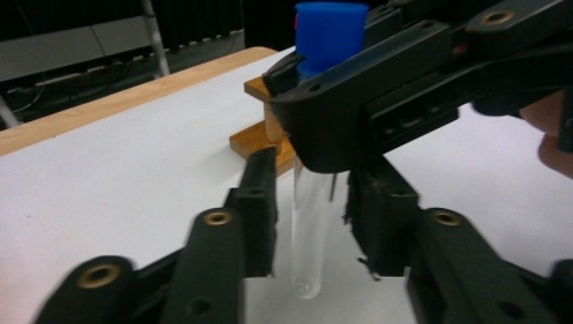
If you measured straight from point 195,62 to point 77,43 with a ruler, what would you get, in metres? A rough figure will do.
approx. 0.8m
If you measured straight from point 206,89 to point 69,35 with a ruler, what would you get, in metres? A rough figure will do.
approx. 1.4m
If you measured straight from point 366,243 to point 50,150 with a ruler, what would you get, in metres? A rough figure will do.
approx. 0.3m
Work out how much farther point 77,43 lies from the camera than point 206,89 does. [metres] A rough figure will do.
approx. 1.0m
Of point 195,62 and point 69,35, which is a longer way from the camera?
point 195,62
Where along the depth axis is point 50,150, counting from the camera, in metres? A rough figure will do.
approx. 0.3m
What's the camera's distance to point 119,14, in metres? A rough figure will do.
approx. 1.7m
